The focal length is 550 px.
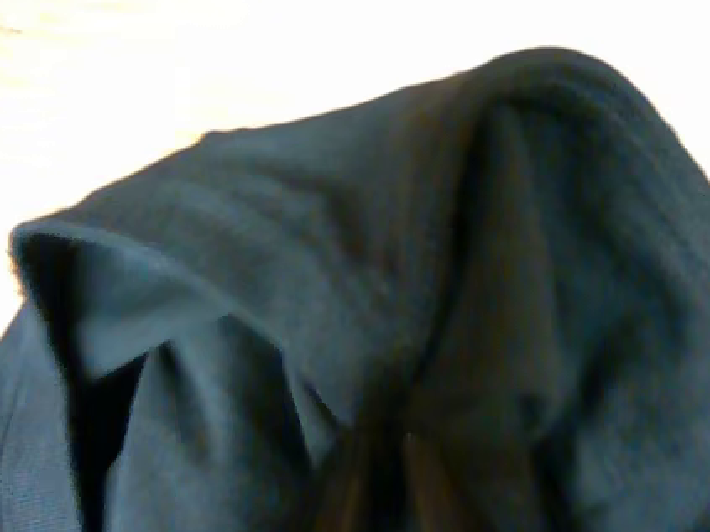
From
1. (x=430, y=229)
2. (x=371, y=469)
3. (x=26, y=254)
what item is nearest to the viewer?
(x=371, y=469)

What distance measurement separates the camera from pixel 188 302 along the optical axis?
13.4 cm

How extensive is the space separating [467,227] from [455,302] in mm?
18

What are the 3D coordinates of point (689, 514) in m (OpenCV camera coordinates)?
(0.074, 0.055, 0.117)

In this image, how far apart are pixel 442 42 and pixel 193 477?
0.418ft

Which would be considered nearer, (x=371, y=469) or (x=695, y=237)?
(x=371, y=469)

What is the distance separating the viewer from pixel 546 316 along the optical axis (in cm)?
12.5

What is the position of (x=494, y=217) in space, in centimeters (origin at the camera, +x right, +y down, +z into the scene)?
(3.2, -1.1, 12.5)

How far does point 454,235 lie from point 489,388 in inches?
1.36

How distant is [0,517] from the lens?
13.2 cm

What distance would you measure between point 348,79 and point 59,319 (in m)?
0.100

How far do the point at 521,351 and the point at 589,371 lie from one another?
0.021 meters

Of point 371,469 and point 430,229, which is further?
point 430,229

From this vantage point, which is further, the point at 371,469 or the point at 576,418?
the point at 576,418

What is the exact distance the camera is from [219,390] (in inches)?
5.06

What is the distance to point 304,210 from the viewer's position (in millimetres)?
129

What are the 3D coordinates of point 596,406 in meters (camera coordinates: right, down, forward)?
(0.056, 0.033, 0.124)

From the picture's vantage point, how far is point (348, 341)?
0.370 ft

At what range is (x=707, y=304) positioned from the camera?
125mm

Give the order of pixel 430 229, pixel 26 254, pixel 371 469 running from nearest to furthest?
pixel 371 469 < pixel 430 229 < pixel 26 254

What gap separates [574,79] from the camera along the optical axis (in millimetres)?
136

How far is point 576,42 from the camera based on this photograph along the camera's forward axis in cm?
14.2

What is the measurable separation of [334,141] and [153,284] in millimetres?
59
